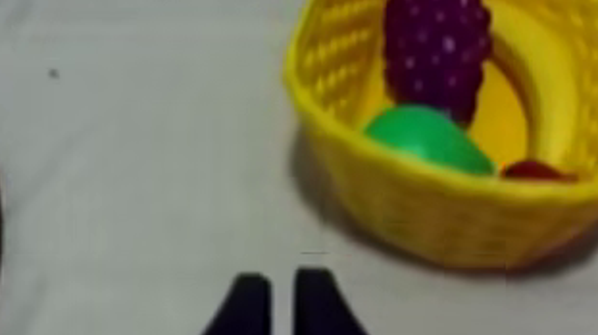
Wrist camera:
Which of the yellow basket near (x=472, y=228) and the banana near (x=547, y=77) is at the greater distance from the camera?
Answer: the banana
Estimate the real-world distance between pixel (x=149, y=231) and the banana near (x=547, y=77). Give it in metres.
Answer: around 0.245 m
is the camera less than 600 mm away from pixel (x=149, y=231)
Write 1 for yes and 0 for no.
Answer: 1
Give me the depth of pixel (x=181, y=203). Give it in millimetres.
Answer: around 409 mm
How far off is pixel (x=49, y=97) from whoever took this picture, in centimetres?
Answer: around 45.1 cm
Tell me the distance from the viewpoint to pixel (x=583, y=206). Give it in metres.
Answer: around 0.293 m
